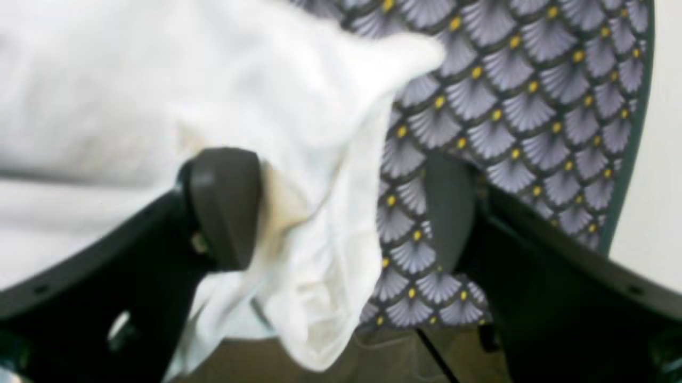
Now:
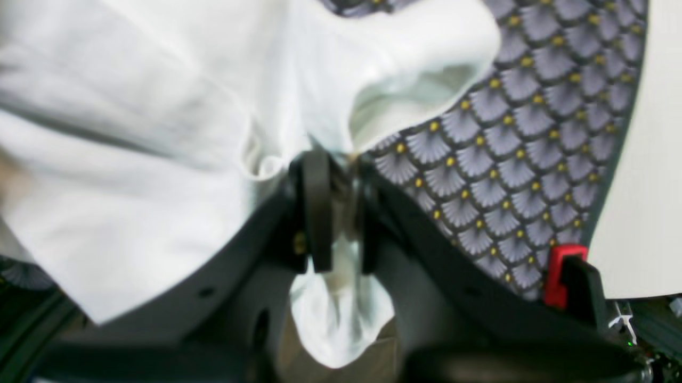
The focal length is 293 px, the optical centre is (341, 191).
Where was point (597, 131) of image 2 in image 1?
[609, 119]
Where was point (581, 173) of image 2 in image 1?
[594, 170]
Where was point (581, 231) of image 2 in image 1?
[597, 236]
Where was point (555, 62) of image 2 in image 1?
[551, 39]
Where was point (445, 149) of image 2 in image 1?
[418, 157]
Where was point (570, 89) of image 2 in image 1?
[573, 71]
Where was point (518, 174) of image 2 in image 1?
[515, 179]
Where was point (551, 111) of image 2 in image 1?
[551, 100]
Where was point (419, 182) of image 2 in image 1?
[393, 198]
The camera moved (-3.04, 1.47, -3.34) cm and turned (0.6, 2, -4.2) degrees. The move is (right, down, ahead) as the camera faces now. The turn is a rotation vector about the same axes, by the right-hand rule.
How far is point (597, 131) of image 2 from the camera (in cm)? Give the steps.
In image 1: (609, 119)
Lens distortion: small
Without the rotation = (609, 119) rotated by (-0.6, -2, 4.2) degrees = (594, 143)
Disparity in y = 143 - 131 = 12 px
Pixels from centre = 143 - 191 = -48 px
Depth = (focal length * move down - pixels from centre * move ahead) / disparity = (293 * 1.47 - (-48) * (-3.34)) / 12 = (430.71 - 160.32) / 12 = 270.39 / 12 = 22.5 cm
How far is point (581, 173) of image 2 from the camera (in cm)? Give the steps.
In image 1: (594, 170)
Lens distortion: small
Without the rotation = (594, 170) rotated by (-0.6, -2, 4.2) degrees = (577, 191)
Disparity in y = 191 - 173 = 18 px
Pixels from centre = 191 - 191 = 0 px
Depth = (focal length * move down - pixels from centre * move ahead) / disparity = (293 * 1.47 - 0 * (-3.34)) / 18 = (430.71 - 0) / 18 = 430.71 / 18 = 23.9 cm
